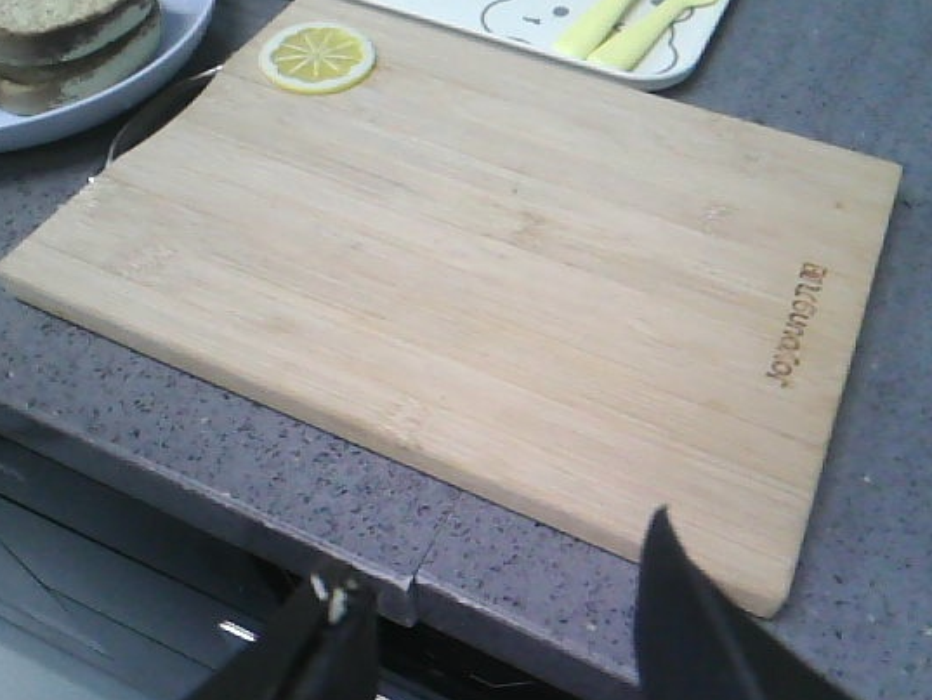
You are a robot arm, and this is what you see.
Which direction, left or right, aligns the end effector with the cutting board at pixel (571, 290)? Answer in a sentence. The answer is right.
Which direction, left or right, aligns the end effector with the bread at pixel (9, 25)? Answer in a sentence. The answer is left.
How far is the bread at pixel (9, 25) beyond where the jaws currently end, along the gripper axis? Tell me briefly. 0.329 m from the fingertips.
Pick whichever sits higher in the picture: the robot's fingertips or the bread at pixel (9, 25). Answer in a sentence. In the picture, the bread at pixel (9, 25) appears higher than the robot's fingertips.
